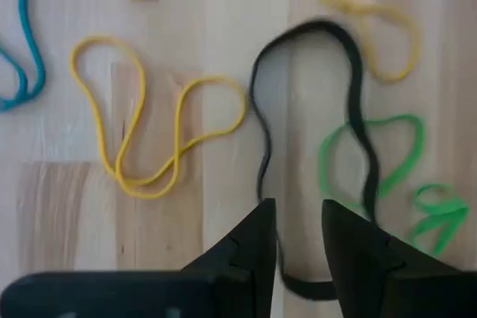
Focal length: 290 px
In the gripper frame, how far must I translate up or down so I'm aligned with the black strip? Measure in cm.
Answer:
6.7 cm down
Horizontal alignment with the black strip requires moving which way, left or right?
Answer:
right
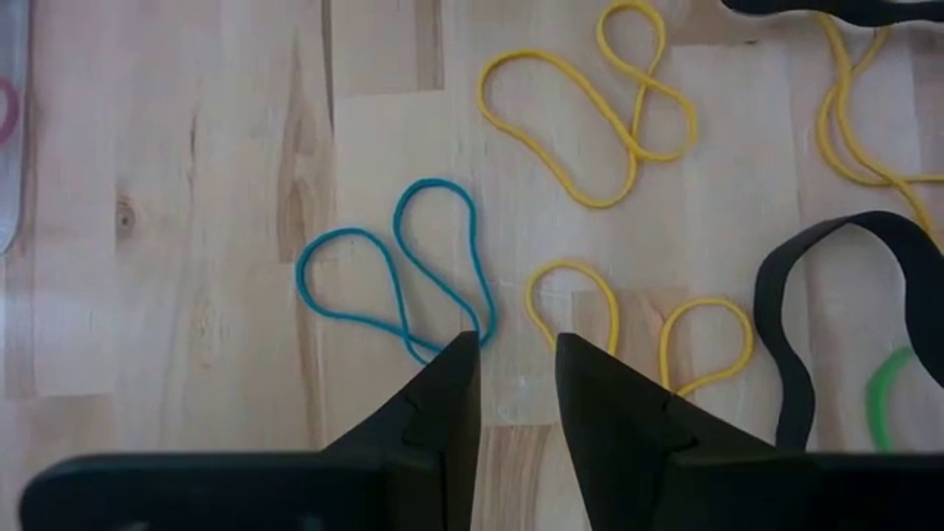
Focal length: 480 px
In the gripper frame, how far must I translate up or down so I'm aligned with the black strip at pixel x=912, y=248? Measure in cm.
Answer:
0.4 cm up
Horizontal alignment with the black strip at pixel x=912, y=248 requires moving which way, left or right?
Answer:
right
